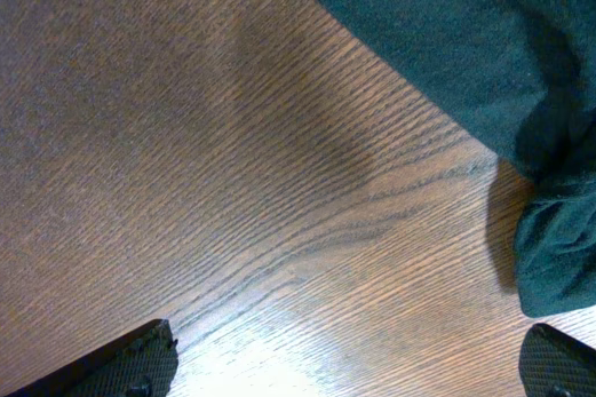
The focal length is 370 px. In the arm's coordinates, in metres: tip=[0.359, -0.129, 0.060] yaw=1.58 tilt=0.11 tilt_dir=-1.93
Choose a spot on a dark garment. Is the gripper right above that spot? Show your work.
Dark garment: pixel (575, 80)
Where the gripper would land: (365, 225)
Error right in the image ≈ 0.065 m
Error up in the image ≈ 0.061 m
Image right, in the arm's axes = (cos(yaw), sin(yaw)) = (cos(1.58), sin(1.58)) = (-0.009, 1.000)
Image up, in the arm's axes = (-sin(yaw), cos(yaw)) = (-1.000, -0.009)
Move = error right × image right + error up × image up = 0.065 × (-0.009, 1.000) + 0.061 × (-1.000, -0.009) = (-0.062, 0.064) m
Target = tip + move = (0.359, -0.129) + (-0.062, 0.064) = (0.297, -0.065) m
Length of the move = √((-0.062)² + 0.064²) = 0.089 m
Lined up (within 0.02 m)? 0.089 ≥ 0.02, so no
